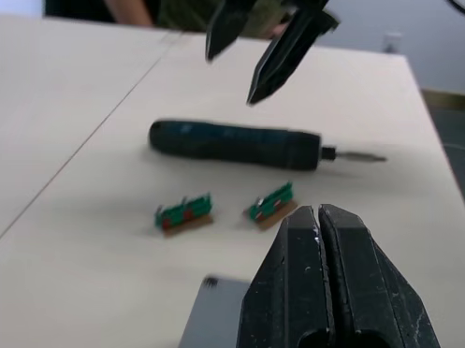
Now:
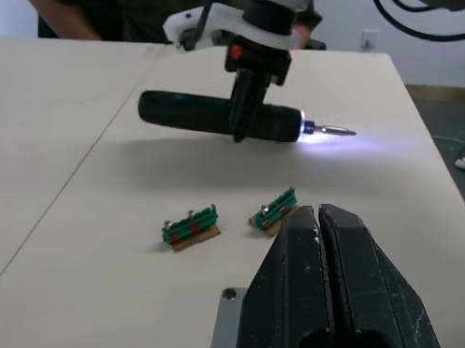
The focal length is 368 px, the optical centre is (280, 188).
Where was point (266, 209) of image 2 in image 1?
[261, 201]
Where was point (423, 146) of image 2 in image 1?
[431, 150]
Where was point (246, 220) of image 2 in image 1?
[240, 211]
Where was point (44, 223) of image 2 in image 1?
[40, 199]
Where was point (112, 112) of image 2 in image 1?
[121, 96]
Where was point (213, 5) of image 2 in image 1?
moved
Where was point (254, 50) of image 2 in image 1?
moved
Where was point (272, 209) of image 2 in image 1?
[267, 201]
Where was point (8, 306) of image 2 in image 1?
out of view
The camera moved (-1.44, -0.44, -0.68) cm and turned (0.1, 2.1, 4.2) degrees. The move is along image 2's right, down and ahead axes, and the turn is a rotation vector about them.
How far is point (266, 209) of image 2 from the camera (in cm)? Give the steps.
Same point in image 1: (261, 201)
Lens distortion: small
With the camera's turn undone = (261, 201) rotated by (-0.1, -2.1, -4.2) degrees = (248, 204)
Shift in x = 248 − 266 = -18 px
Pixels from centre = 248 − 280 = -32 px
Depth = (focal length × move right − pixels from centre × move ahead) / shift = (368 × (-1.44) − (-32) × (-0.68)) / (-18) = (-529.92 − 21.76) / (-18) = -551.68 / (-18) = 30.6 cm
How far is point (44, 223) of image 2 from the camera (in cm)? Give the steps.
Same point in image 1: (40, 199)
Lens distortion: small
With the camera's turn undone = (40, 199) rotated by (-0.1, -2.1, -4.2) degrees = (22, 218)
Shift in x = 22 − 44 = -22 px
Pixels from centre = 22 − 280 = -258 px
Depth = (focal length × move right − pixels from centre × move ahead) / shift = (368 × (-1.44) − (-258) × (-0.68)) / (-22) = (-529.92 − 175.44) / (-22) = -705.36 / (-22) = 32.1 cm
